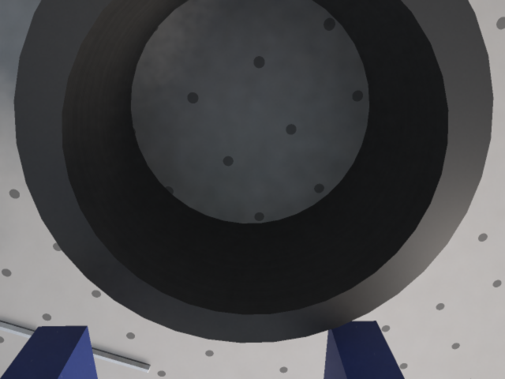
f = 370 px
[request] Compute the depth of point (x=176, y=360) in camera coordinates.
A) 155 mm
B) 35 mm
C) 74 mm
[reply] A) 155 mm
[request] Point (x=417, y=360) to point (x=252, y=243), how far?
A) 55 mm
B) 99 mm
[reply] B) 99 mm
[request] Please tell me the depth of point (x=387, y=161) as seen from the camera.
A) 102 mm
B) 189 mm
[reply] A) 102 mm
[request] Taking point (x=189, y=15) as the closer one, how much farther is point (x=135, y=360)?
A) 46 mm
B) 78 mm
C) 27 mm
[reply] A) 46 mm
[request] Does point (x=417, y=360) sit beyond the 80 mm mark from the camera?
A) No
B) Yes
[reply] B) Yes
